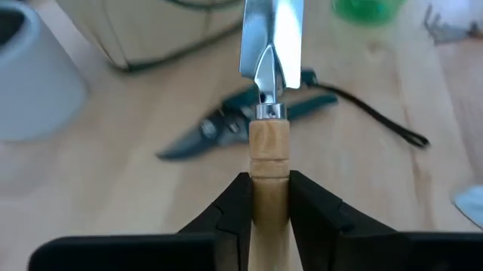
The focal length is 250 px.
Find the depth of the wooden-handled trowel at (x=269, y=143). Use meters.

0.093 m

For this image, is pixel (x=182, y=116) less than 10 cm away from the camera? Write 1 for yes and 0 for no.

0

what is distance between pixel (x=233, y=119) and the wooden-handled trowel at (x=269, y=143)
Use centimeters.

12.4 cm

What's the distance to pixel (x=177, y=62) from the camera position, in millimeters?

268 mm

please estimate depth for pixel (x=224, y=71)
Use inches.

10.3 in

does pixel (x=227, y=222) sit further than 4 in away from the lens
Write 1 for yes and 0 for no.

0

